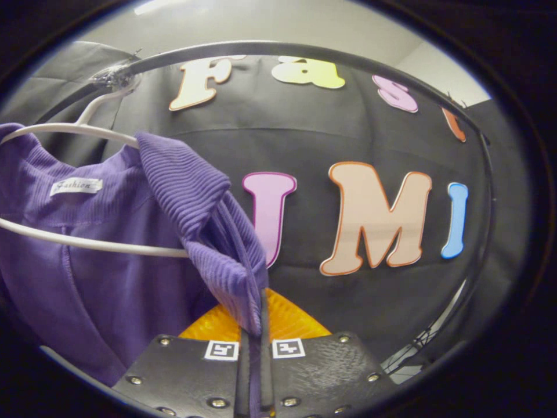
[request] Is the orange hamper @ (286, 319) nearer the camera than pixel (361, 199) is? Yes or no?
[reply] Yes.
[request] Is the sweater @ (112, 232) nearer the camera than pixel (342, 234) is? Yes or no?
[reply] Yes.
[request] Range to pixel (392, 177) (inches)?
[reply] That's 17 inches.
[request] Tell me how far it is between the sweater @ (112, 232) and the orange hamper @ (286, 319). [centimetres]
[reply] Just about 14 centimetres.
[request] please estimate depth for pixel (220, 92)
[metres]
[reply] Looks like 0.45 metres.
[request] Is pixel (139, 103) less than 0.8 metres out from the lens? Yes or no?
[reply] Yes.
